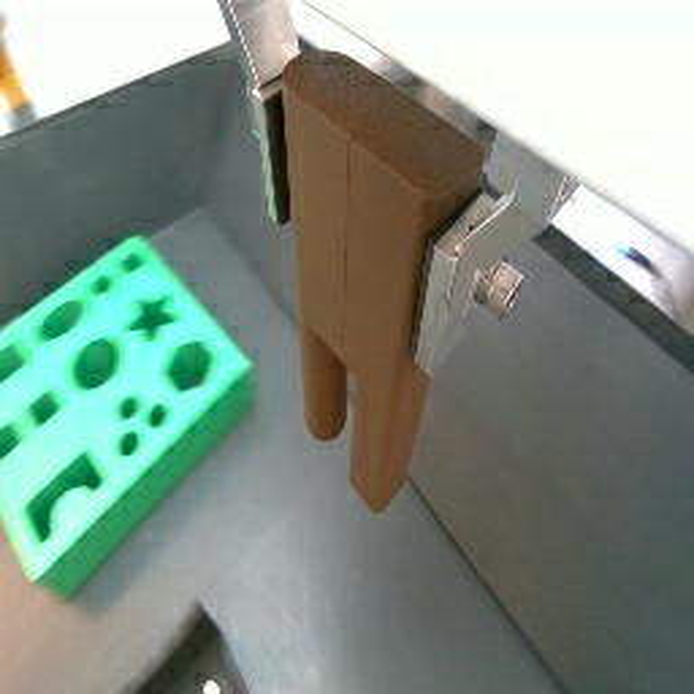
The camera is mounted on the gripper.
Is the camera closer to the point at (502, 548) than to the point at (50, 109)?
Answer: Yes
What is the depth value of the point at (36, 326) (cm)?
Answer: Approximately 47.4cm
Estimate depth: the point at (294, 74). Answer in cm.
Answer: Approximately 12.8cm
In this picture, how far from the camera is the point at (511, 55) (cm)?
Answer: Approximately 7.0cm
